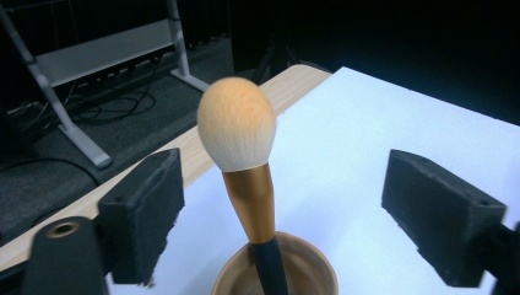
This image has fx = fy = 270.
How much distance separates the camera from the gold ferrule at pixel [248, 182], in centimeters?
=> Approximately 15.0 cm
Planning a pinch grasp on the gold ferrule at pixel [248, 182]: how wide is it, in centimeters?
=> Approximately 2.3 cm
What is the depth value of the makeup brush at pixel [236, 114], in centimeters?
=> Approximately 14.1 cm
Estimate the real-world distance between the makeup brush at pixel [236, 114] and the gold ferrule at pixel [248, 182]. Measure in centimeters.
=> Approximately 3.8 cm
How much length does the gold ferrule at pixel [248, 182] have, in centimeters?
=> Approximately 4.5 cm
